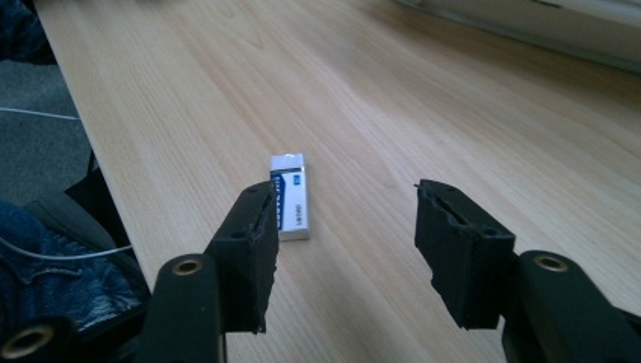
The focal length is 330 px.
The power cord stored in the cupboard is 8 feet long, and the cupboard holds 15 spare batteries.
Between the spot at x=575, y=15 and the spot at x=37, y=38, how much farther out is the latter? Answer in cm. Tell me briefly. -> Roughly 11.1 centimetres farther from the camera.
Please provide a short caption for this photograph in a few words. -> Robotic gripper approaching an eraser
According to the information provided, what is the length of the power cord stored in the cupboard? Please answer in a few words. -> 8 feet
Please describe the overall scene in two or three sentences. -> A small white and blue eraser lies on a light wood-grain table, with the two black jaws of a gripper extending into the foreground. At the left, beyond the table's edge, blue denim fabric, a pale cable and a grey floor are visible.
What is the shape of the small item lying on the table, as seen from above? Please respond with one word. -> Rectangular
